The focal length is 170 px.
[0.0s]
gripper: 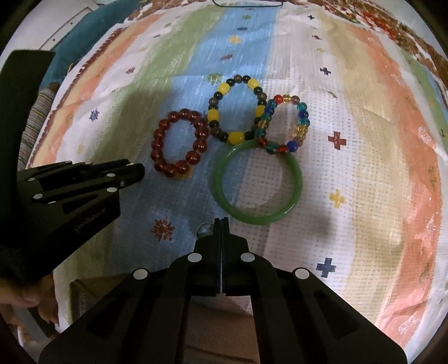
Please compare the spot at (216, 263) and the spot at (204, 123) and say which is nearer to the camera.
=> The spot at (216, 263)
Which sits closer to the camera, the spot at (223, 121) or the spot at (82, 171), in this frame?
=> The spot at (82, 171)
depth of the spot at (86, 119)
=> 20.8 cm
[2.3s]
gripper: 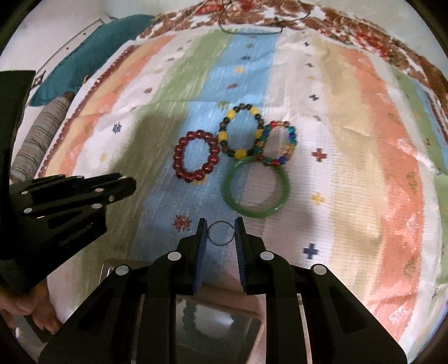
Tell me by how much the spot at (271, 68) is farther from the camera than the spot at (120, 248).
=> 8.7 cm
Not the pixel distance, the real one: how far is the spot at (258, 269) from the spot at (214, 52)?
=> 43.1 cm
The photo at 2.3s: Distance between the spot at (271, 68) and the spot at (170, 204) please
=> 30.1 cm
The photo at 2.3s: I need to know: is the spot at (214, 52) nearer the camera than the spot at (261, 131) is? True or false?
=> False
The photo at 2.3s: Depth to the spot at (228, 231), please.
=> 17.7 cm
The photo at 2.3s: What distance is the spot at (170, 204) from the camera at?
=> 19.9 cm
